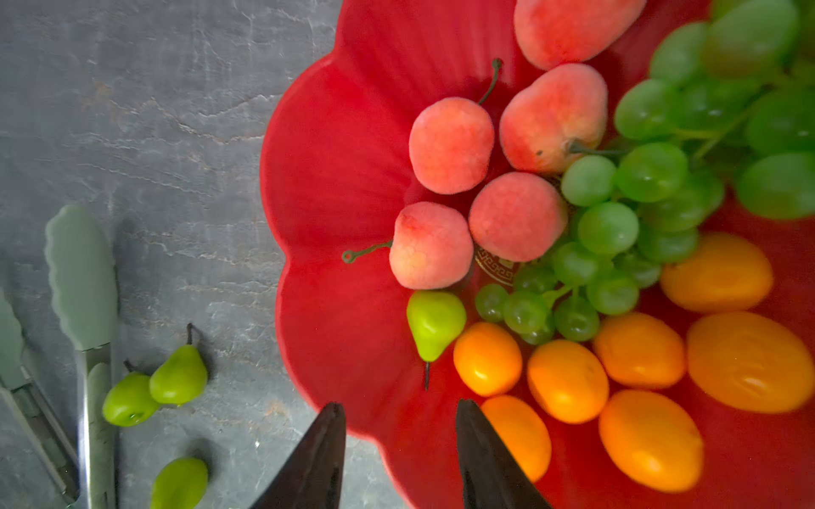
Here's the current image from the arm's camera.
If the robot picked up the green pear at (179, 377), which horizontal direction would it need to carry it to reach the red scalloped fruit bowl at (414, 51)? right
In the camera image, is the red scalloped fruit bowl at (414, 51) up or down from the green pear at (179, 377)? up
